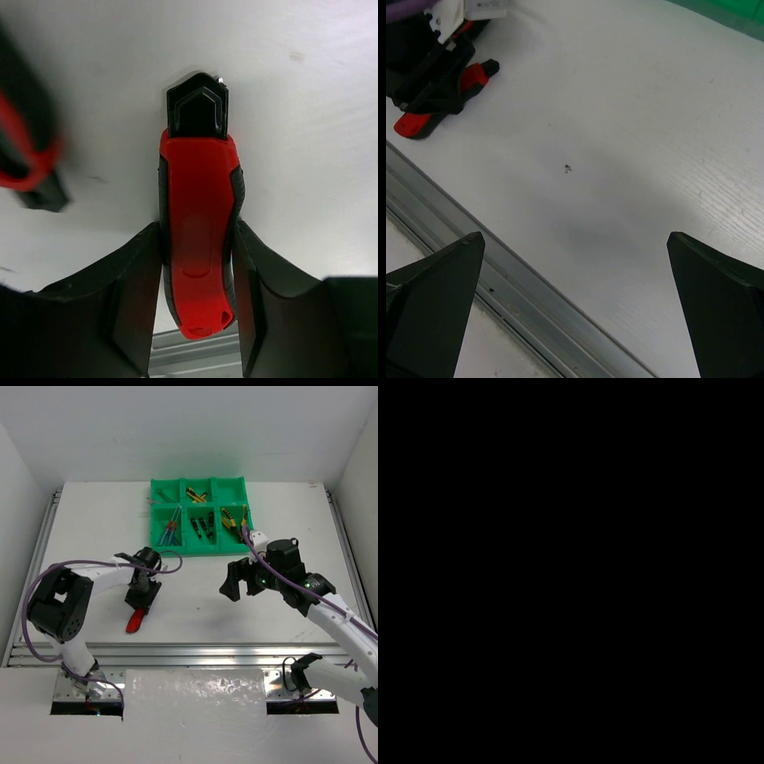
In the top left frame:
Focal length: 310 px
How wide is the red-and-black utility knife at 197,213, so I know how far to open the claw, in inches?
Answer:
1.3 inches.
